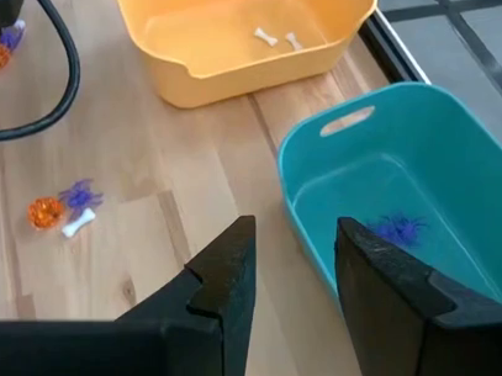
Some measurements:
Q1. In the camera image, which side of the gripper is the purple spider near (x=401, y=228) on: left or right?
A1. right

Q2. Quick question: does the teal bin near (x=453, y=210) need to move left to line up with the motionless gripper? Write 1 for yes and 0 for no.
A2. 1

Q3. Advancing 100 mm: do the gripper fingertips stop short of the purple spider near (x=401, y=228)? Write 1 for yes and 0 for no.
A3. 1

